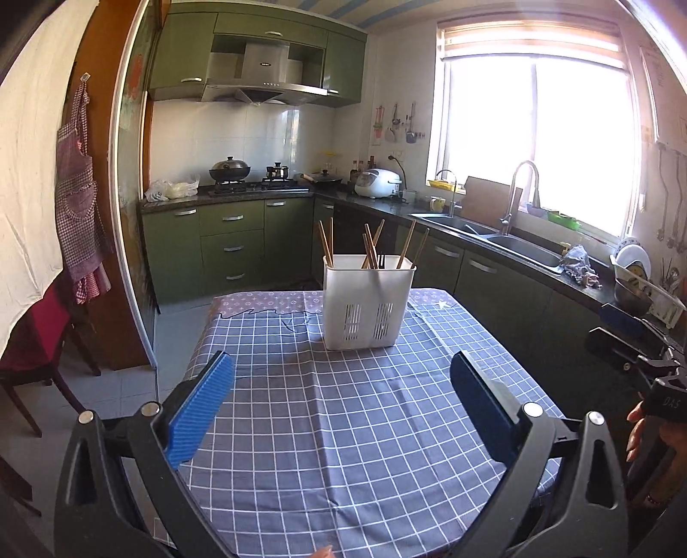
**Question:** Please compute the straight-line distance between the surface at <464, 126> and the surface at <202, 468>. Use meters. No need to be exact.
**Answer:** About 2.03 meters

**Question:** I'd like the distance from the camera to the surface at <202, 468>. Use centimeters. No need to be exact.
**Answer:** About 22 centimeters

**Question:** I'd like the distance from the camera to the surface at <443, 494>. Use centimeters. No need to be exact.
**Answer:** About 21 centimeters

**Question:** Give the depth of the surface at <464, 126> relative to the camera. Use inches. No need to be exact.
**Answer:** About 57 inches

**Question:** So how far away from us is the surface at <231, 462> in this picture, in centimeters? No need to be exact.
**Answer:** About 24 centimeters

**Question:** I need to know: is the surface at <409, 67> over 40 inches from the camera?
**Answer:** Yes

